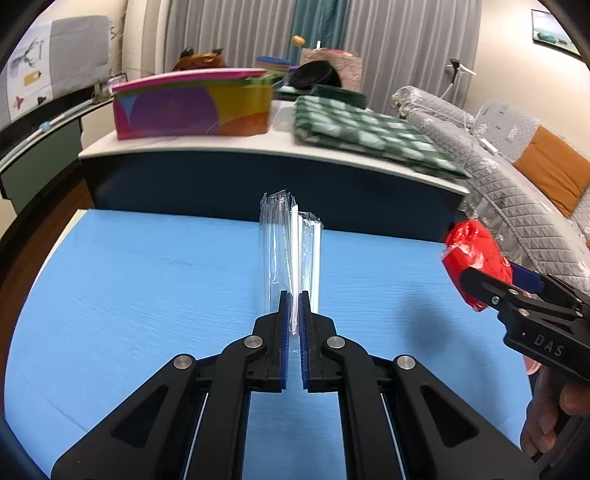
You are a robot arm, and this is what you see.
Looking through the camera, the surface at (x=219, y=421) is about 3.9 cm away.
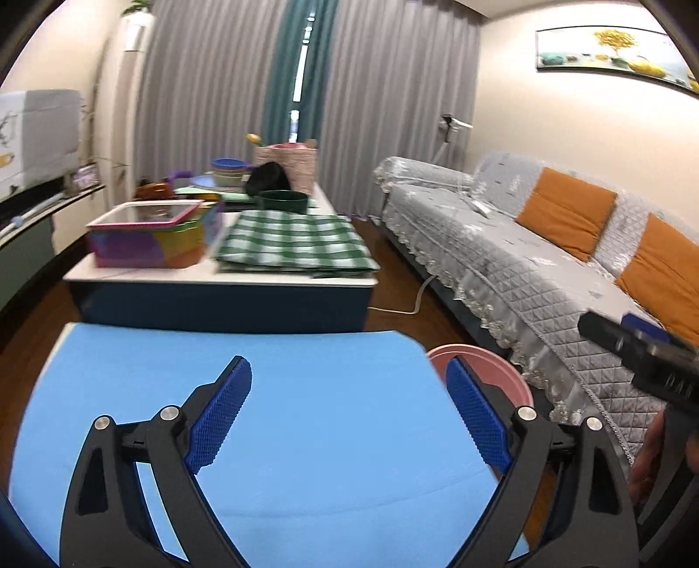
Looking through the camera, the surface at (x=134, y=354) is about 31.7 cm away.
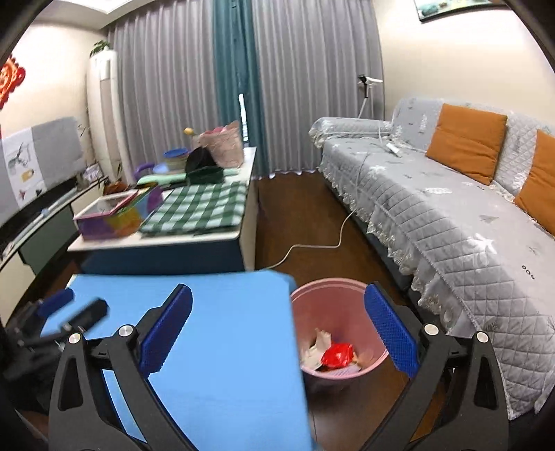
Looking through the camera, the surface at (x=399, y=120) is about 142.2 cm away.
